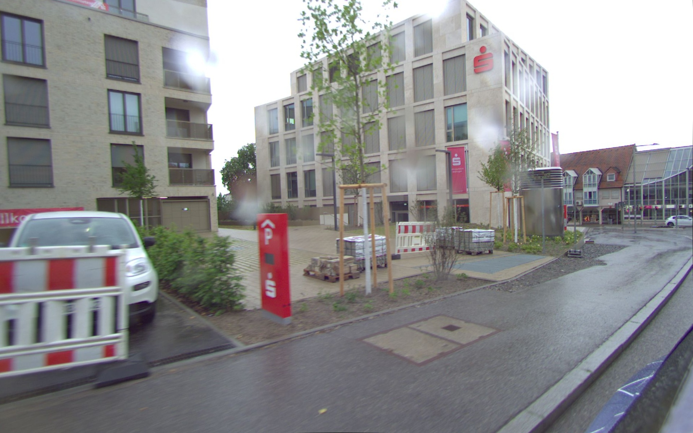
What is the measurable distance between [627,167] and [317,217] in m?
61.1

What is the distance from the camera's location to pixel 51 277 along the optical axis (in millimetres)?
2950

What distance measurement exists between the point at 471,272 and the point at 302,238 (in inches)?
414

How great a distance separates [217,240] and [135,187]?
1794 cm

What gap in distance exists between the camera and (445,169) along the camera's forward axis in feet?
98.0

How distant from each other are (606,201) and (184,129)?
68.7 metres

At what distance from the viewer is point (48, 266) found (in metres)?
2.97

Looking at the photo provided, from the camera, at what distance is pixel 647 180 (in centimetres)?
5756

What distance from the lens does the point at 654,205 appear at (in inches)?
2240

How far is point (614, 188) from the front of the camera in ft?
201

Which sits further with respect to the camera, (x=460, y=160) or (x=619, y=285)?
(x=460, y=160)

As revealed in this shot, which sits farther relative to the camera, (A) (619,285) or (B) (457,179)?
(B) (457,179)

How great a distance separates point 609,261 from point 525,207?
6.02m

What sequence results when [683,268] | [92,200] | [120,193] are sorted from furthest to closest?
[92,200] → [120,193] → [683,268]

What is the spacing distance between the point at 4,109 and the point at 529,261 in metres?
23.4

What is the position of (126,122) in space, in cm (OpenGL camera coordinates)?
(-1224, 491, -2040)

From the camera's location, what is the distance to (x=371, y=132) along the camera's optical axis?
670 cm

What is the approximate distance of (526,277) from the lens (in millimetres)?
7894

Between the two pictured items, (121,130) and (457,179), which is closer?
(121,130)

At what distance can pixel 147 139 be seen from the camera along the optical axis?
820 inches

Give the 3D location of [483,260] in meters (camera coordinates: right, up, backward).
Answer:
(4.17, -1.37, -10.54)

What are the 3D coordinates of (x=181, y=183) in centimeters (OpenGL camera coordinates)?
(-986, 171, -2206)

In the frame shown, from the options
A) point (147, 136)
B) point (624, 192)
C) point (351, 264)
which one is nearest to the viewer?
point (351, 264)
